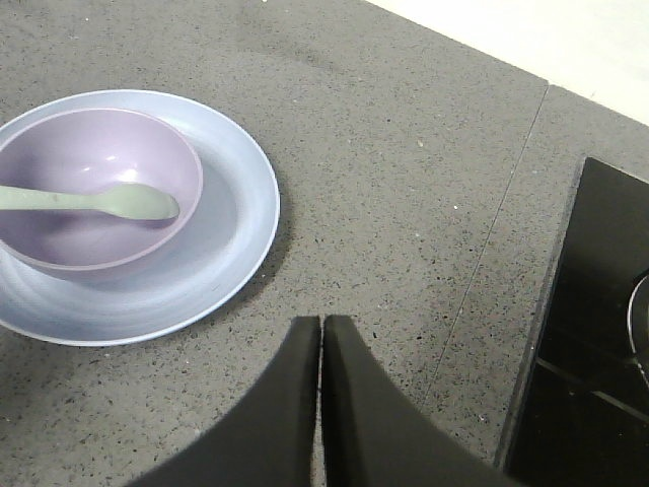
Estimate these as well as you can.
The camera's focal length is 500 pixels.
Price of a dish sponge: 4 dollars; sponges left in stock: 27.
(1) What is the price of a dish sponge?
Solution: 4 dollars
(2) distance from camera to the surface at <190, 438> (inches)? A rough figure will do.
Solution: 12
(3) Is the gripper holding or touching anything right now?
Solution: Nothing that can be seen.
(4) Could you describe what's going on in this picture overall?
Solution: A speckled grey-brown countertop is seen from above, with a pale blue plate on the left carrying a light purple bowl and a pale green utensil. A black cooktop-like surface runs along the right side. A dark, blurry shape rises from the bottom edge, close to the camera.
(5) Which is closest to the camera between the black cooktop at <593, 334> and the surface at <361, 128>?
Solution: black cooktop at <593, 334>
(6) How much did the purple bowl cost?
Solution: I can't tell its price from a photo.
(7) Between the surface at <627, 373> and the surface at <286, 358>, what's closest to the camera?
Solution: surface at <286, 358>
